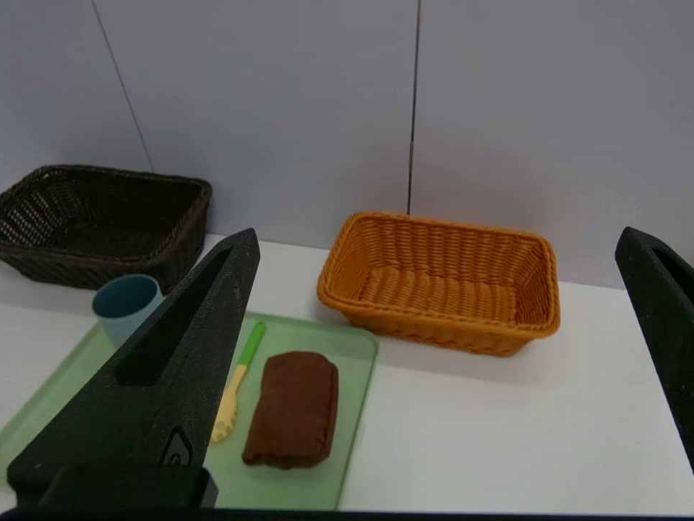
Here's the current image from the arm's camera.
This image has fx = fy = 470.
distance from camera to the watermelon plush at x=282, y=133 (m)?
not in frame

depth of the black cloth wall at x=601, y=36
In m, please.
not visible

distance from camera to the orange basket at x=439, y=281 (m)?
0.685 meters

